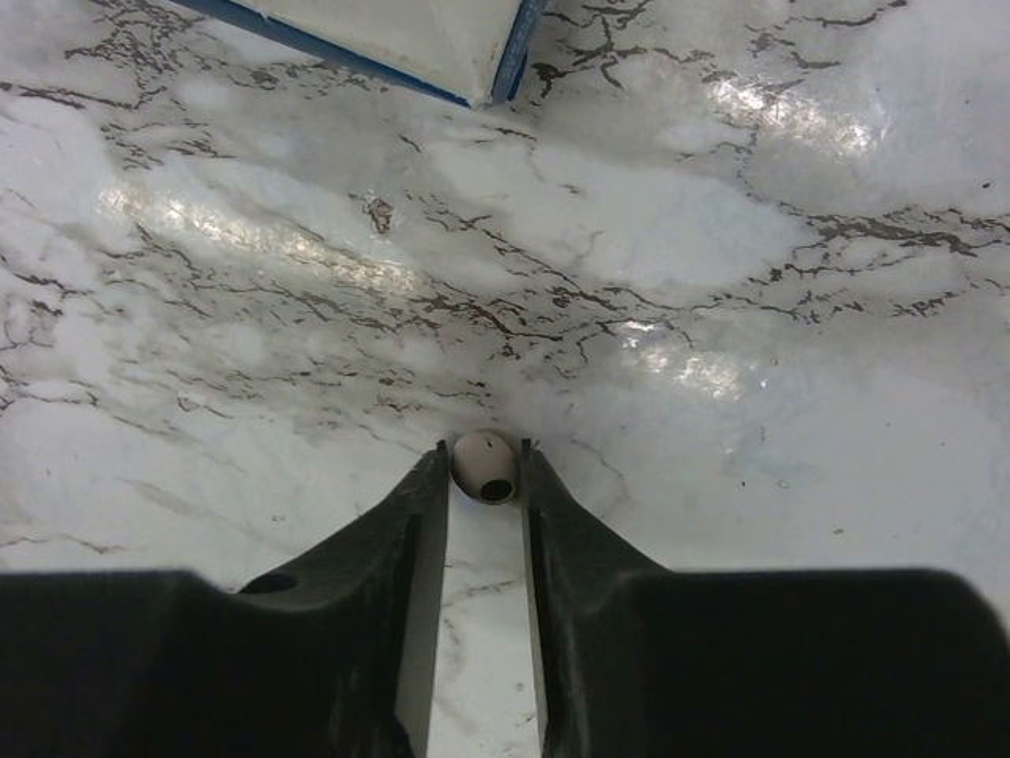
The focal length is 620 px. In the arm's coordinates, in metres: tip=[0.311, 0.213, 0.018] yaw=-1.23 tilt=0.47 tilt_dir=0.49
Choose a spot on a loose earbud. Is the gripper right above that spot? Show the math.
Loose earbud: at (483, 469)
Spot straight below the gripper: (483, 464)
Error right in the picture ≈ 0.000 m
Error up in the picture ≈ 0.000 m
Picture right, in the arm's axes = (cos(yaw), sin(yaw)) = (cos(-1.23), sin(-1.23)) = (0.334, -0.942)
Picture up, in the arm's axes = (-sin(yaw), cos(yaw)) = (0.942, 0.334)
Move = error right × picture right + error up × picture up = 0.000 × (0.334, -0.942) + 0.000 × (0.942, 0.334) = (0.000, 0.000) m
Target = tip + move = (0.311, 0.213) + (0.000, 0.000) = (0.311, 0.213) m
Distance to move = √(0.000² + 0.000²) = 0.000 m
Lined up (within 0.02 m)? 0.000 < 0.02, so yes
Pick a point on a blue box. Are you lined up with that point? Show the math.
Blue box: at (474, 40)
Spot straight below the gripper: (483, 464)
Error right in the picture ≈ 0.004 m
Error up in the picture ≈ 0.087 m
Picture right, in the arm's axes = (cos(yaw), sin(yaw)) = (cos(-1.23), sin(-1.23)) = (0.334, -0.942)
Picture up, in the arm's axes = (-sin(yaw), cos(yaw)) = (0.942, 0.334)
Move = error right × picture right + error up × picture up = 0.004 × (0.334, -0.942) + 0.087 × (0.942, 0.334) = (0.083, 0.025) m
Target = tip + move = (0.311, 0.213) + (0.083, 0.025) = (0.394, 0.238) m
Distance to move = √(0.083² + 0.025²) = 0.087 m
Lined up (within 0.02 m)? 0.087 ≥ 0.02, so no
